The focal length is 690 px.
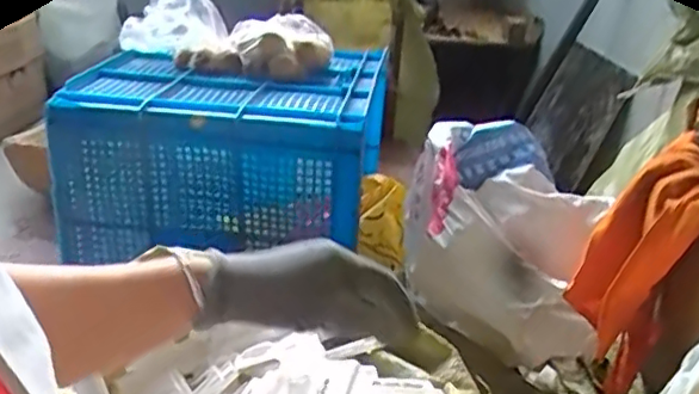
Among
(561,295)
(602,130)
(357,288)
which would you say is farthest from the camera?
(602,130)

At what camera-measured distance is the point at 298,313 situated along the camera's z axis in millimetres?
481

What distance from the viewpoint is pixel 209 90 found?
112.1cm

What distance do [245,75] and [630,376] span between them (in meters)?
0.825

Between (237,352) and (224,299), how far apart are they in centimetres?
29.1

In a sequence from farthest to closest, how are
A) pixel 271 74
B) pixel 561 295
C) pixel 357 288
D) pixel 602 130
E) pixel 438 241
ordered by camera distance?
pixel 602 130 > pixel 271 74 > pixel 438 241 > pixel 561 295 > pixel 357 288

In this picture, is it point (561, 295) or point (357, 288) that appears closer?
point (357, 288)

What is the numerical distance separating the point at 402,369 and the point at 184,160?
492mm

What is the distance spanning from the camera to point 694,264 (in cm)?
88.1

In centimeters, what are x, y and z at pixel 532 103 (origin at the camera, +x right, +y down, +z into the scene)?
(66.5, -34.0, 251.6)

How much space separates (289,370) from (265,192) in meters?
0.415

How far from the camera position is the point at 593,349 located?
106.8cm

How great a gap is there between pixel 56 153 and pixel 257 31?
0.407 metres

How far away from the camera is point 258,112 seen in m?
1.003

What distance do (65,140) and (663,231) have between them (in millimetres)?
841

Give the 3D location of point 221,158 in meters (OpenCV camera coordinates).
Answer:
(-0.190, -0.057, 1.026)

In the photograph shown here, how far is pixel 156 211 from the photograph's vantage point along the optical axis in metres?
1.077

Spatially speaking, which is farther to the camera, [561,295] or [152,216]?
[152,216]

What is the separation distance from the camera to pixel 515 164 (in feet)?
3.560

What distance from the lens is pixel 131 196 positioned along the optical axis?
107.2 cm

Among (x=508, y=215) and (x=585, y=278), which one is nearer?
(x=585, y=278)

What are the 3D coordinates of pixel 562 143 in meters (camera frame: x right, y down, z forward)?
(0.745, -0.186, 2.424)

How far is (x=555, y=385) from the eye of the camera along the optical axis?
1.327m
